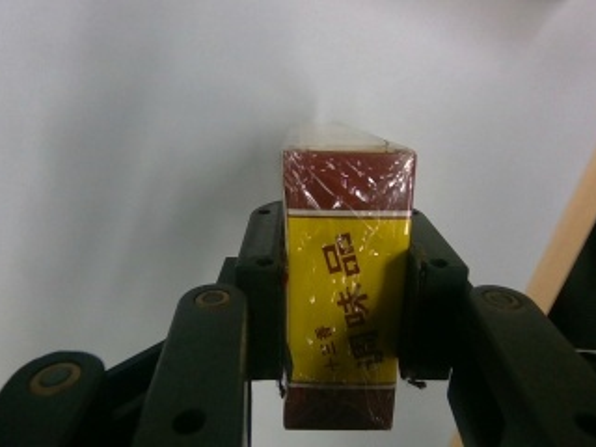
From the camera, how far is the surface at (431,121)? Answer in a sentence.
=> That's 22.1 centimeters.
distance camera the surface at (351,250)
Tell me briefly.
=> Around 8.4 centimeters.
Between the surface at (444,192) and the surface at (36,418), which is at greater depth? Tell me briefly.
=> Farther: the surface at (444,192)
